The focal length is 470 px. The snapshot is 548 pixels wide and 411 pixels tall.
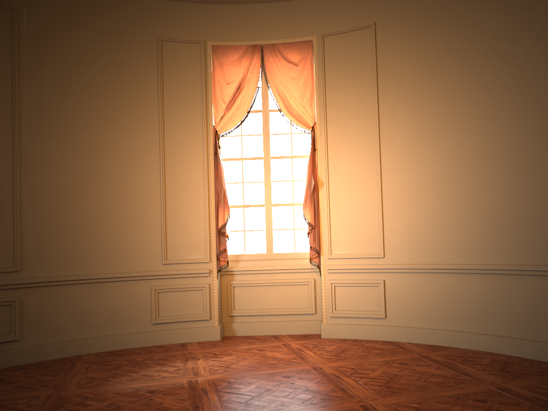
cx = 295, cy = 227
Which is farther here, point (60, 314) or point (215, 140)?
point (215, 140)

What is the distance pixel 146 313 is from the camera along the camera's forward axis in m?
5.69

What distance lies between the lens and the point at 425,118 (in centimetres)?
534

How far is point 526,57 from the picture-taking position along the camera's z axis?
454cm

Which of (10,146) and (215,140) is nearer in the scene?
(10,146)

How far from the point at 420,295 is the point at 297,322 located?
1636 millimetres

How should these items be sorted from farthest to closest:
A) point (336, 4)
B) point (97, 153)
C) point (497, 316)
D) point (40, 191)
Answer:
point (336, 4) → point (97, 153) → point (40, 191) → point (497, 316)

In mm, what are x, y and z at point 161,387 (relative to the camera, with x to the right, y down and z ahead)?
(-1120, 1335, 3966)

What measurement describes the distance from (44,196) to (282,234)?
2.79 meters

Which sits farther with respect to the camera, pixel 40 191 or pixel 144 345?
pixel 144 345

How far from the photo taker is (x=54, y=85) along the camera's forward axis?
5299mm

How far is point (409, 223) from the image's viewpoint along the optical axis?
5.44m

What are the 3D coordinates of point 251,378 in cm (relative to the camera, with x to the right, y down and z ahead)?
(-39, 132, 414)

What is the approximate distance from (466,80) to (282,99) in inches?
86.1

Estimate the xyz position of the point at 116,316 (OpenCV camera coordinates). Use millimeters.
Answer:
(-2092, 1042, 5548)

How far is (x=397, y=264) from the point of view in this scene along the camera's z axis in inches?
216

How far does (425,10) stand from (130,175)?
3.91 metres

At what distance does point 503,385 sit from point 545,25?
3244 millimetres

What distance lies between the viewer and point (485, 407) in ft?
10.6

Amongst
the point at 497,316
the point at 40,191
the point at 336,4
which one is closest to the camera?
the point at 497,316

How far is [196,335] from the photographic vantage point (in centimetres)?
582

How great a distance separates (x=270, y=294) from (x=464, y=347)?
243 centimetres

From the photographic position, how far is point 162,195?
5.80 metres
